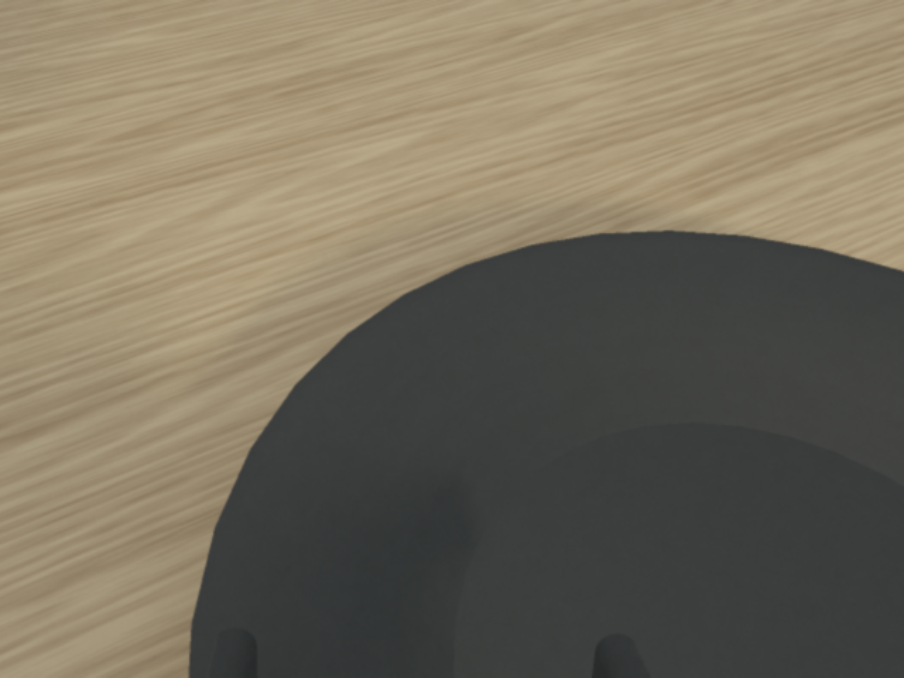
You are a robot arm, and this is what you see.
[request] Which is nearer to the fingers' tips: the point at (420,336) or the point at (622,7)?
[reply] the point at (420,336)
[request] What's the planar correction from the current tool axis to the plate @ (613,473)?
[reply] right: 1.5in, up: 0.0in
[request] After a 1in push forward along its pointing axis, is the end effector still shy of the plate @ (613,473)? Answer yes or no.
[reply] yes
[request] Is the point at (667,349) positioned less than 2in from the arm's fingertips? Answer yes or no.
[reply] no
